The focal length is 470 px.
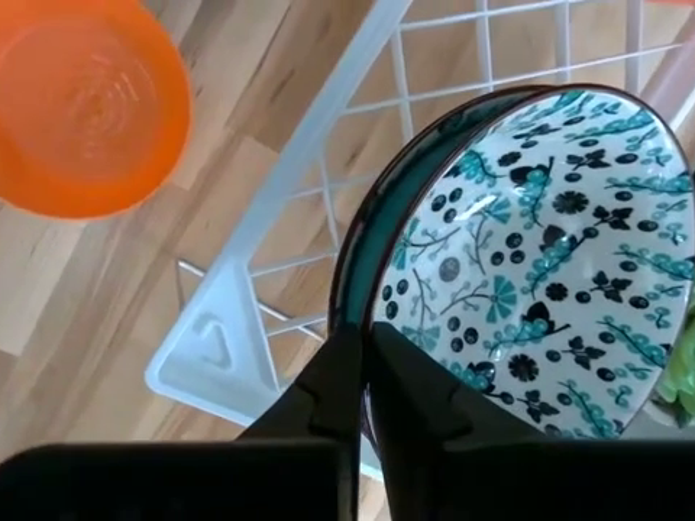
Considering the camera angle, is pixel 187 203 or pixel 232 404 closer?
pixel 232 404

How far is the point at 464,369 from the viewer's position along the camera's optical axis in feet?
0.57

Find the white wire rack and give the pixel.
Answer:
(284,275)

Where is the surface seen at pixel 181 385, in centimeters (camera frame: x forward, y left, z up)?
(16.9, 6.1, -4.6)

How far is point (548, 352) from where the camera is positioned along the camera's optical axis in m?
0.17

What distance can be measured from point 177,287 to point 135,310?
1.23 inches

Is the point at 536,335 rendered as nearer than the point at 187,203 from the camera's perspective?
Yes

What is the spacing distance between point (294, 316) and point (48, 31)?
0.748 ft

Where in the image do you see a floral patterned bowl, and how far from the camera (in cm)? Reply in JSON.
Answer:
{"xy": [532, 275], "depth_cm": 17.4}

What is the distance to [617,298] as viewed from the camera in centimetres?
16.5

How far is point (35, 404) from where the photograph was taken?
11.71 inches

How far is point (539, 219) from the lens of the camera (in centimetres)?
16.6

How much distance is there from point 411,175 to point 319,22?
22.8 cm

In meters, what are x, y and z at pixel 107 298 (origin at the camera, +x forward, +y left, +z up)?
(0.296, 0.156, -0.025)

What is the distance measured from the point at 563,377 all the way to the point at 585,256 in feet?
0.14

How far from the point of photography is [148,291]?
0.30m

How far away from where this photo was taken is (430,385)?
74 millimetres

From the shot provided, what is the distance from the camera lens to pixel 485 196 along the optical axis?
15.8cm

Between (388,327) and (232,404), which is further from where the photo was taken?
(232,404)
